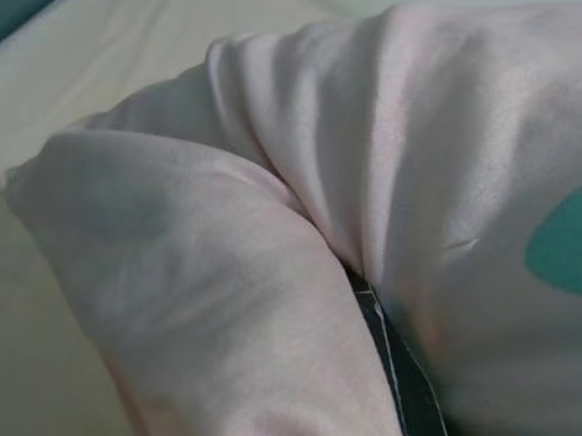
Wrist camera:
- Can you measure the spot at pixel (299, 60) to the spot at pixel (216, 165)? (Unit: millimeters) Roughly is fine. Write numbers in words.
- Thirty-four millimetres
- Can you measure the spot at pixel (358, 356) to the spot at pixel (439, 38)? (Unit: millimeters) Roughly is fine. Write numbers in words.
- Seventy millimetres
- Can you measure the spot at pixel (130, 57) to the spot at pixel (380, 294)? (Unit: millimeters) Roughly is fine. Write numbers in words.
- Six hundred ninety millimetres
